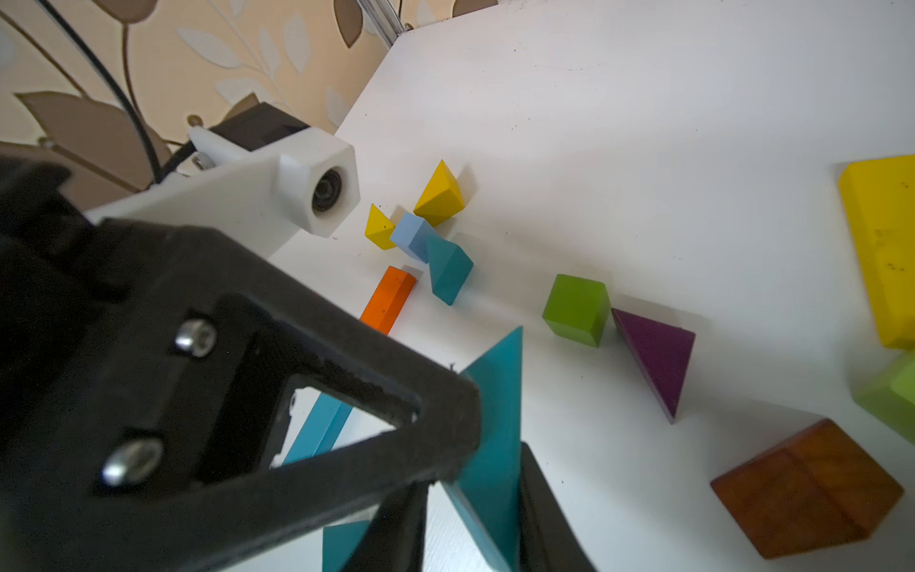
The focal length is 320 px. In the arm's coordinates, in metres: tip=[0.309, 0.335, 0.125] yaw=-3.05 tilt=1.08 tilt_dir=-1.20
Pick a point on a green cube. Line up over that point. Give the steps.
Green cube: at (576, 311)
Going straight down, the gripper lands at: (561, 477)
Offset right in the image ~ 0.028 m
Offset up in the image ~ 0.079 m
Image right, in the arm's axes = (cos(yaw), sin(yaw)) = (cos(-3.05), sin(-3.05)) = (-0.996, -0.091)
Image up, in the arm's axes = (-sin(yaw), cos(yaw)) = (0.091, -0.996)
Move = offset right * image right + offset up * image up = 0.028 * (-0.996, -0.091) + 0.079 * (0.091, -0.996) = (-0.021, -0.081) m
Target = tip + move = (0.309, 0.335) + (-0.021, -0.081) = (0.288, 0.254) m
Distance to move = sqrt((-0.021)**2 + (-0.081)**2) = 0.084 m
Lined up to begin with (within 0.02 m)? 0.084 >= 0.02, so no
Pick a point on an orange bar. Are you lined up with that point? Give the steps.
Orange bar: at (395, 287)
Going straight down, the gripper lands at: (561, 477)
Offset right in the image ~ -0.128 m
Offset up in the image ~ 0.142 m
Image right, in the arm's axes = (cos(yaw), sin(yaw)) = (cos(-3.05), sin(-3.05)) = (-0.996, -0.091)
Image up, in the arm's axes = (-sin(yaw), cos(yaw)) = (0.091, -0.996)
Move = offset right * image right + offset up * image up = -0.128 * (-0.996, -0.091) + 0.142 * (0.091, -0.996) = (0.140, -0.130) m
Target = tip + move = (0.309, 0.335) + (0.140, -0.130) = (0.449, 0.205) m
Distance to move = sqrt(0.140**2 + (-0.130)**2) = 0.191 m
Lined up (within 0.02 m)? 0.191 >= 0.02, so no
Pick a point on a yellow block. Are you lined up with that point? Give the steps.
Yellow block: at (440, 203)
Going straight down, the gripper lands at: (561, 477)
Offset right in the image ~ -0.079 m
Offset up in the image ~ 0.213 m
Image right, in the arm's axes = (cos(yaw), sin(yaw)) = (cos(-3.05), sin(-3.05)) = (-0.996, -0.091)
Image up, in the arm's axes = (-sin(yaw), cos(yaw)) = (0.091, -0.996)
Move = offset right * image right + offset up * image up = -0.079 * (-0.996, -0.091) + 0.213 * (0.091, -0.996) = (0.098, -0.205) m
Target = tip + move = (0.309, 0.335) + (0.098, -0.205) = (0.407, 0.130) m
Distance to move = sqrt(0.098**2 + (-0.205)**2) = 0.227 m
Lined up (within 0.02 m)? 0.227 >= 0.02, so no
